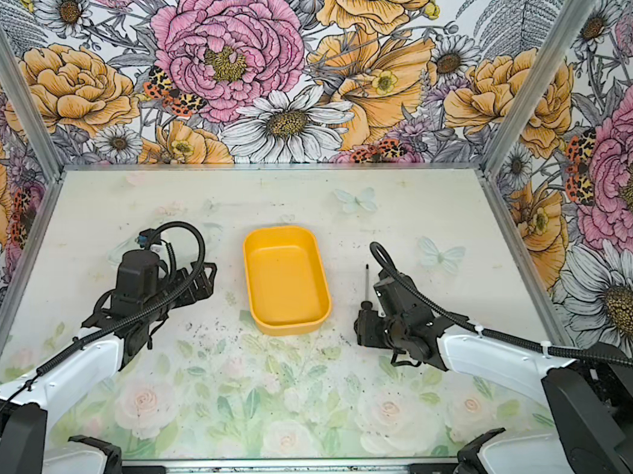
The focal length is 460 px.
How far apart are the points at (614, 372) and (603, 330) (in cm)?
53.1
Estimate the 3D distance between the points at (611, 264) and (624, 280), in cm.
3.9
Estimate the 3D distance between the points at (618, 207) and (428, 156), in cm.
48.2
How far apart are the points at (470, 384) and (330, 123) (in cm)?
66.7
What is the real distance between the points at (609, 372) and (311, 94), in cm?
80.4
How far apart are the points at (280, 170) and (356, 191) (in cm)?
21.2
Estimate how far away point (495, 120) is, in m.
1.171
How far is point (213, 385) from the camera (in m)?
0.869
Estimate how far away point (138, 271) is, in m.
0.667
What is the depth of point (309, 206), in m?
1.155
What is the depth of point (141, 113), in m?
1.149
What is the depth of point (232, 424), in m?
0.825
